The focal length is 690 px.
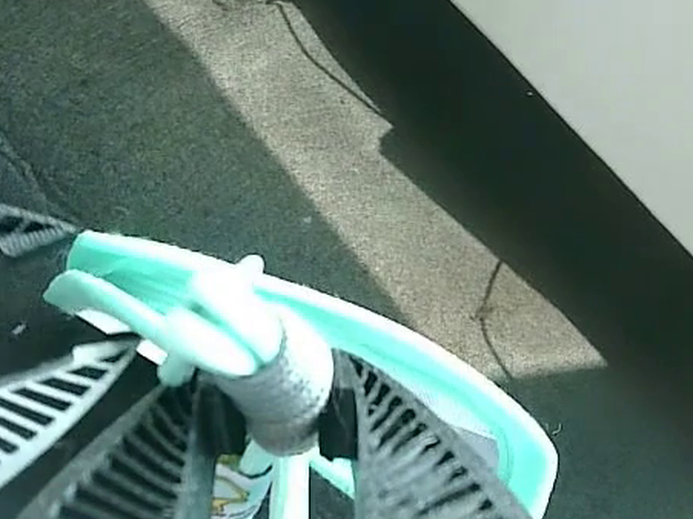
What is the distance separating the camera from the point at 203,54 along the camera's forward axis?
0.420m

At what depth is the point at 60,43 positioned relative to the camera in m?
0.398

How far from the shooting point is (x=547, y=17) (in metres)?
0.403

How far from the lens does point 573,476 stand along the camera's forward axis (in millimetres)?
384

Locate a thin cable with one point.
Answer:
(305, 51)

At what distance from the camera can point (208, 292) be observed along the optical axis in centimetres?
11.0

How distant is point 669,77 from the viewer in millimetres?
378

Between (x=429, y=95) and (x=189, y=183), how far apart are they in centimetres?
16.7

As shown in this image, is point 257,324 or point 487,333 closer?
point 257,324

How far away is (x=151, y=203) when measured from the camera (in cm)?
37.9

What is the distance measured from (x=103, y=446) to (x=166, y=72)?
34.8 centimetres

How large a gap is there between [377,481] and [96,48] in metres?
0.375

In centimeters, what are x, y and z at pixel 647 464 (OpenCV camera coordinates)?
(17.1, 11.7, 39.8)

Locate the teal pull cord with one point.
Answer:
[263,358]

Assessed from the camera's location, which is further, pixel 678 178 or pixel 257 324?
pixel 678 178

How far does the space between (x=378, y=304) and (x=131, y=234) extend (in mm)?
141

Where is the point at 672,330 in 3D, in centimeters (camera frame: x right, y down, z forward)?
(20.1, 4.4, 43.4)

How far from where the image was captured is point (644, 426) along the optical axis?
406mm
